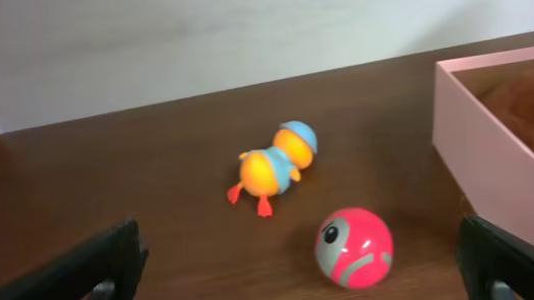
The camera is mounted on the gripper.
Splitting the image down the middle and listing items per half, on which half's list, right or left, does the ball at <355, 237> not appear?

left

Does a push to the left in the image carry the ball at <355, 237> toward or away from the orange-and-blue duck toy at <272, 164>?

toward

